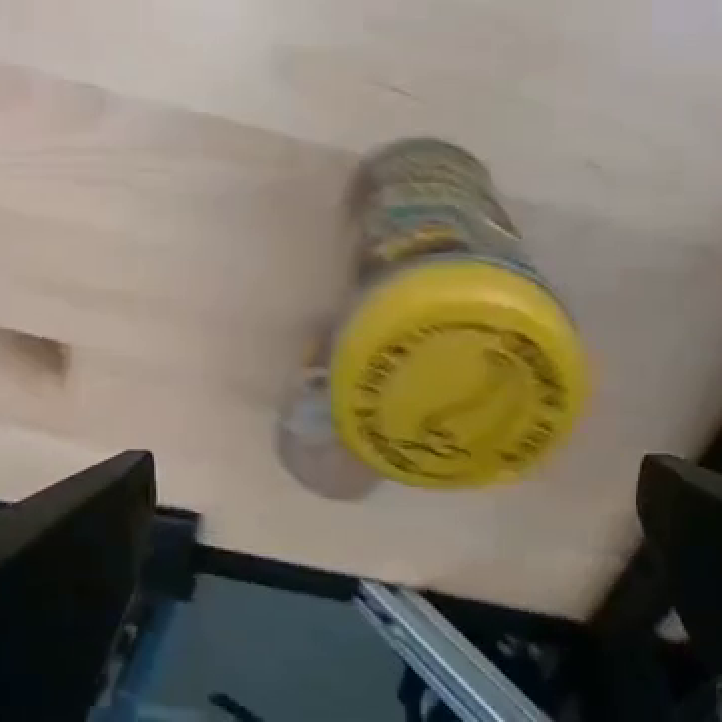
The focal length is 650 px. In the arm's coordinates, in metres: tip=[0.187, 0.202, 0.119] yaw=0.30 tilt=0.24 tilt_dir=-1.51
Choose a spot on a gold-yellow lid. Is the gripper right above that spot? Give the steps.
Gold-yellow lid: pixel (448, 382)
Going straight down, the gripper lands at: (395, 414)
Error right in the picture ≈ 0.009 m
Error up in the picture ≈ 0.008 m
Picture right, in the arm's axes = (cos(yaw), sin(yaw)) = (cos(0.30), sin(0.30)) = (0.955, 0.296)
Picture up, in the arm's axes = (-sin(yaw), cos(yaw)) = (-0.296, 0.955)
Move = error right · picture right + error up · picture up = 0.009 · (0.955, 0.296) + 0.008 · (-0.296, 0.955) = (0.006, 0.010) m
Target = tip + move = (0.187, 0.202) + (0.006, 0.010) = (0.193, 0.212) m
Distance to move = √(0.006² + 0.010²) = 0.012 m
Lined up (within 0.02 m)? 0.012 < 0.02, so yes
